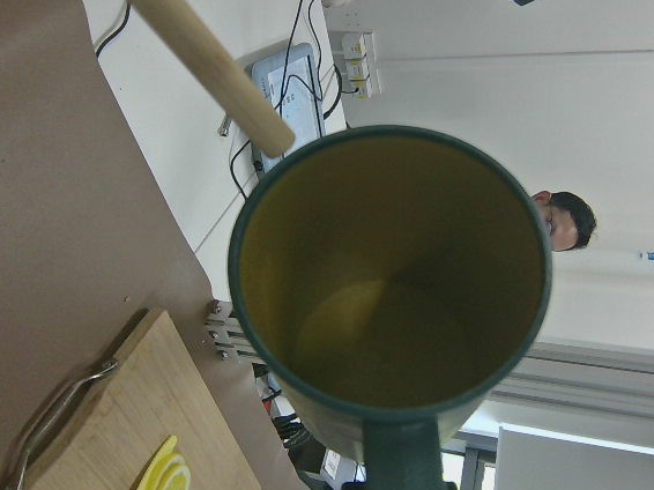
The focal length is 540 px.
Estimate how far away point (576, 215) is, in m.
1.653
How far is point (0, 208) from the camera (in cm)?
34.2
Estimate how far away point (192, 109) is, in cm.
68.5
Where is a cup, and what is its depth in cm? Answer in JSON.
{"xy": [389, 261], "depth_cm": 17.5}
